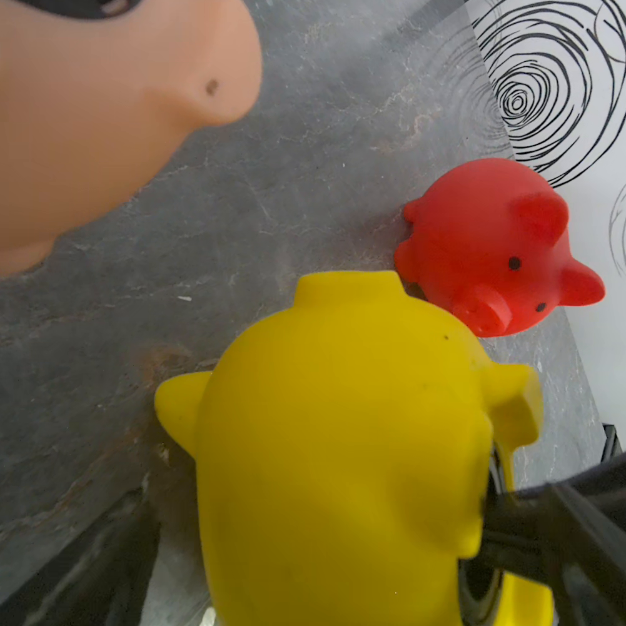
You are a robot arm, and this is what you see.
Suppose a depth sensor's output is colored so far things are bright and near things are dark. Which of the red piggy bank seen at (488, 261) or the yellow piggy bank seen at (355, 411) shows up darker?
the yellow piggy bank
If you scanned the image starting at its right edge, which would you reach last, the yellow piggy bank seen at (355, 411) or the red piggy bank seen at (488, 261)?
the yellow piggy bank
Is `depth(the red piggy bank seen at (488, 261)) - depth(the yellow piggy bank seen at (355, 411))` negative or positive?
positive
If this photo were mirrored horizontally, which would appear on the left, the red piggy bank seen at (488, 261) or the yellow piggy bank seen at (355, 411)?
the red piggy bank
